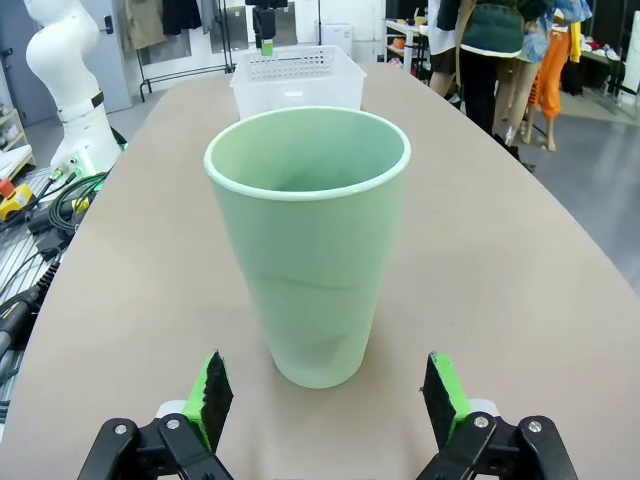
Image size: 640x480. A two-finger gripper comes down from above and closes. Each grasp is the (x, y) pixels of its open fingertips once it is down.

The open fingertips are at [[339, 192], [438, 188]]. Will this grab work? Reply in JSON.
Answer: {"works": true}

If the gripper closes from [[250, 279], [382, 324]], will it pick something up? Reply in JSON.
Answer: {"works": false, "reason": "slips"}

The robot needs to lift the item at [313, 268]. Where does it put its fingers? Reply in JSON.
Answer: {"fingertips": [[205, 236], [416, 229]]}

